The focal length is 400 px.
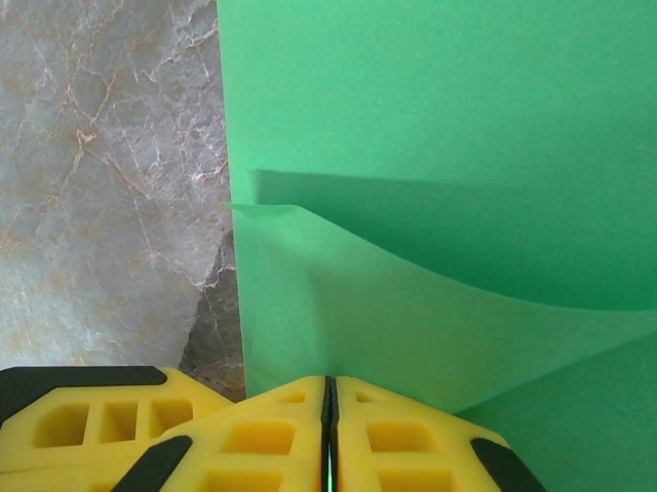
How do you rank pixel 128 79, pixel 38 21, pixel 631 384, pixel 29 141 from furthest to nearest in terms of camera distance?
1. pixel 29 141
2. pixel 38 21
3. pixel 128 79
4. pixel 631 384

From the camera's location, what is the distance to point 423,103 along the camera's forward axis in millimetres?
66

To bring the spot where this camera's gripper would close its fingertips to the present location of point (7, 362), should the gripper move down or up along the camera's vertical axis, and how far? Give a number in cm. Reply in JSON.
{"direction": "down", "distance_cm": 5.1}

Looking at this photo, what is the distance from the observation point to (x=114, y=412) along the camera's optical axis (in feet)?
0.326

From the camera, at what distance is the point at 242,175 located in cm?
9.4

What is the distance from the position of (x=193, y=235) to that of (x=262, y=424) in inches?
2.47

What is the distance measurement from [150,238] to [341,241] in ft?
0.256

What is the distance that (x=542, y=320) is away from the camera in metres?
0.061

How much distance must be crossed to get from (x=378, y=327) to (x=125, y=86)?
102mm

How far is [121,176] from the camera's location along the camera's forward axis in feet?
0.429

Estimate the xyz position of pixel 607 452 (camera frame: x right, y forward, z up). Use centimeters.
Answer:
(4.2, 6.1, -3.2)

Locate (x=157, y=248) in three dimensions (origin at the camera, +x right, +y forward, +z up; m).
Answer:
(-0.056, 0.127, -0.002)

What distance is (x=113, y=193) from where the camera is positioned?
0.137 m

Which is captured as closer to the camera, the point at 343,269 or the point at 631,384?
the point at 631,384

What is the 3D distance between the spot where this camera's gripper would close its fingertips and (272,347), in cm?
2.0

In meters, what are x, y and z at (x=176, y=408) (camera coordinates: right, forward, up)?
(-0.041, 0.105, -0.044)

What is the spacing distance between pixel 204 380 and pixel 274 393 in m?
0.061

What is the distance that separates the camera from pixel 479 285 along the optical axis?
6.7cm

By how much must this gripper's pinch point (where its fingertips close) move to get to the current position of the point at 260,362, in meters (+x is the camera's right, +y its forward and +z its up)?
(-0.020, 0.014, 0.003)

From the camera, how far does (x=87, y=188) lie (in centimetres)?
14.7

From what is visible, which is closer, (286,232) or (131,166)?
(286,232)

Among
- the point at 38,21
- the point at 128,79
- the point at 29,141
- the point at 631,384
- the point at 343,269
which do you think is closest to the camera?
the point at 631,384

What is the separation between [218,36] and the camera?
0.091 metres

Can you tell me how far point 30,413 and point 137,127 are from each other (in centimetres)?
7.9

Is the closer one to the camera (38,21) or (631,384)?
(631,384)

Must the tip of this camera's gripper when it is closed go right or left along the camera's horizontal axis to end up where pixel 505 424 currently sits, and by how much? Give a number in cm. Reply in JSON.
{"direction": "right", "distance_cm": 3.0}
